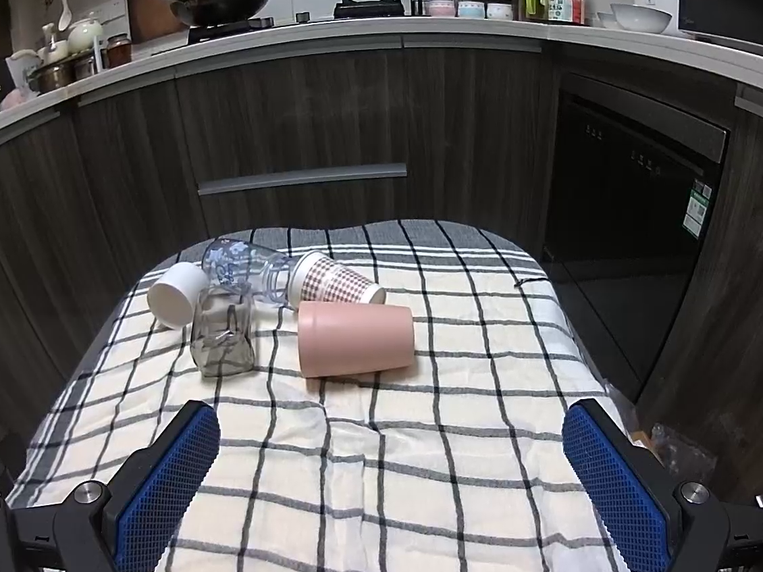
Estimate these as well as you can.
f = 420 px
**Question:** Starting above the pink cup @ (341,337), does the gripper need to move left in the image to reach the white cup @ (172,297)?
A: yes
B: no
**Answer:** A: yes

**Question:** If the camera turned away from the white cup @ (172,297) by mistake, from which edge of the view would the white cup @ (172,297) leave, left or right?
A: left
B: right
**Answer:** A: left

